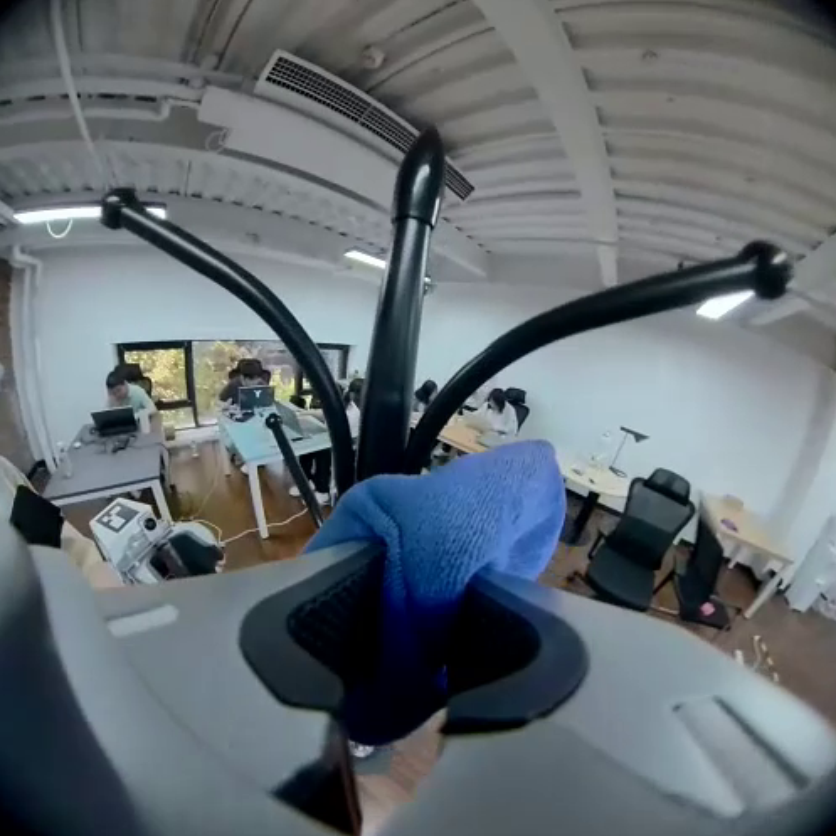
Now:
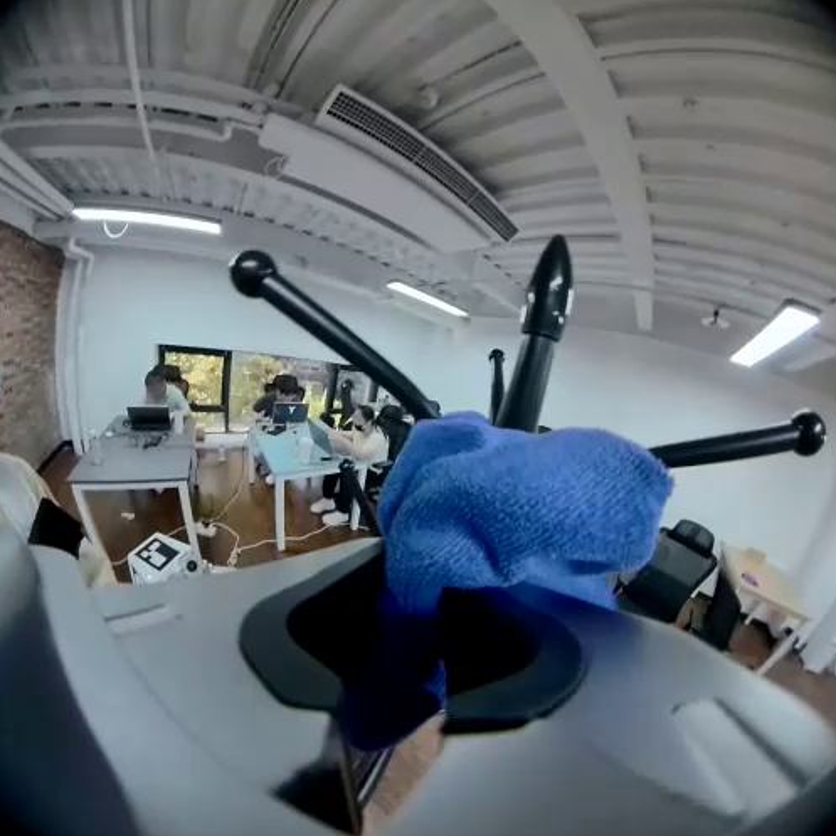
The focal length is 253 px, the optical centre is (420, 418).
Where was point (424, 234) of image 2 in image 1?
[378, 199]
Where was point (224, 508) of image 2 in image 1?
[202, 504]
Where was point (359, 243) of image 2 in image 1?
[313, 213]
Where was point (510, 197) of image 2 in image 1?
[465, 155]
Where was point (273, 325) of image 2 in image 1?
[231, 308]
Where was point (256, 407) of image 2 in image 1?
[222, 396]
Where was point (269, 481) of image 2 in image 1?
[245, 470]
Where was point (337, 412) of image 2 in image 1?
[307, 393]
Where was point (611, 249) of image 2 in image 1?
[572, 206]
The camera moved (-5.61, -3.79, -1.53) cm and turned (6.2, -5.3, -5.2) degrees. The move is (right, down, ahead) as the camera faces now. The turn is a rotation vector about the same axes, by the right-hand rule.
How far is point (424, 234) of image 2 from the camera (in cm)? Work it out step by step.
Match in image 1: (378, 199)
Lens distortion: too large to triangulate
Depth ≈ 169.9 cm
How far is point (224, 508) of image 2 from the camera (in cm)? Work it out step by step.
Match in image 1: (202, 504)
Lens distortion: too large to triangulate
Depth ≈ 196.6 cm
